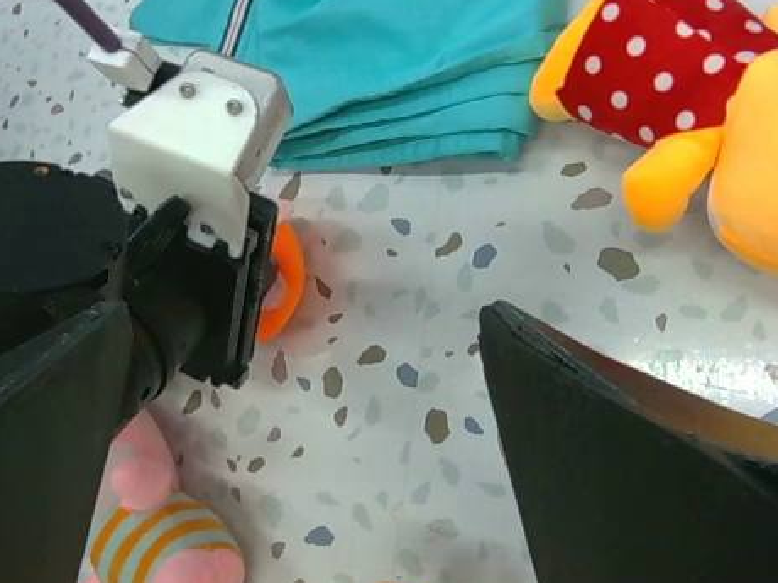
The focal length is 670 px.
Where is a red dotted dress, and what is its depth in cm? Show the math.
Location: (668, 46)
Edge pixels: (597, 13), (724, 113)
Size in the image = sqrt((724 - 597)^2 + (113 - 13)^2) = 162 px
Physical size ≈ 7.0 cm
Distance from the camera = focal length * physical size / size in the image = 670 * 7.0 / 162 = 29.0 cm
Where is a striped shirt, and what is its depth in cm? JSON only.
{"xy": [134, 544], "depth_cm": 37.1}
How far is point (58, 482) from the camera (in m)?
0.11
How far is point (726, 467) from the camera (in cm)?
6.2
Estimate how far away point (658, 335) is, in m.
0.32
